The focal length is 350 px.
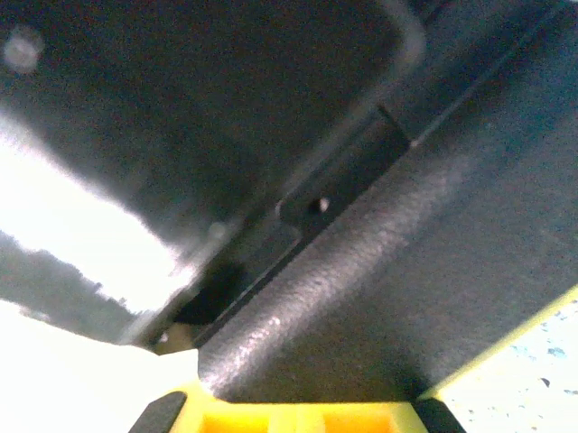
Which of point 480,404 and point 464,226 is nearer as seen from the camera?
point 464,226

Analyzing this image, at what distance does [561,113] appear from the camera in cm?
3.2

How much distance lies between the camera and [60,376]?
17.4 centimetres

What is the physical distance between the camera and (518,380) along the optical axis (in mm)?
92

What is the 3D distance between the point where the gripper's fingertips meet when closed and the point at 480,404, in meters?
0.053

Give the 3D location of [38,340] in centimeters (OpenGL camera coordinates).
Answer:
(-13.3, -6.3, -18.4)

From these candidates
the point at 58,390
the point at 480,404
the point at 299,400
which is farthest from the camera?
the point at 58,390

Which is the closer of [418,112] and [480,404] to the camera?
[418,112]

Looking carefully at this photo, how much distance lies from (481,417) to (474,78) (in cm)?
9.8

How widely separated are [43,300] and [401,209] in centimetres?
4.0

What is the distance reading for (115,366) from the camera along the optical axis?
0.157 meters

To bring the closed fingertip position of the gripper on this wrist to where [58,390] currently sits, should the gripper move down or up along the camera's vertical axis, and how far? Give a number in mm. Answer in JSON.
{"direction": "down", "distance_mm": 50}

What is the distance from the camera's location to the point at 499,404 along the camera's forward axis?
0.307 feet

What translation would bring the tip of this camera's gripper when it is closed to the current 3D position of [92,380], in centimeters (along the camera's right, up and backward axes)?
(-9.4, -4.0, -7.1)

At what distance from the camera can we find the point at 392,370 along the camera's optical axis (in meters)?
0.051

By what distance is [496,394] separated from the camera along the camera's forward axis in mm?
94

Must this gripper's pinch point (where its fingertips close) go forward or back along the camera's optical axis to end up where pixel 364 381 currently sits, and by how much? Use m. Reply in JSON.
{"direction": "back", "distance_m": 0.042}

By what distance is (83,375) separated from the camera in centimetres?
16.7

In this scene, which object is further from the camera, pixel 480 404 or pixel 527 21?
pixel 480 404

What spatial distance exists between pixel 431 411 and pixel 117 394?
149 mm

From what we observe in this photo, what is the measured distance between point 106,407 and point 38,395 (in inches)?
2.06

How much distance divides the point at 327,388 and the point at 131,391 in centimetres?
13.6

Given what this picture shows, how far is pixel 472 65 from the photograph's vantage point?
1.29 inches

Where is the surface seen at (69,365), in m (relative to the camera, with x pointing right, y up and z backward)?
(-0.109, -0.072, -0.172)

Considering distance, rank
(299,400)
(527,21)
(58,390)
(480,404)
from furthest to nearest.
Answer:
(58,390) > (480,404) > (299,400) > (527,21)

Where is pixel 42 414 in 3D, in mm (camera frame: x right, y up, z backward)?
(-126, -99, -179)
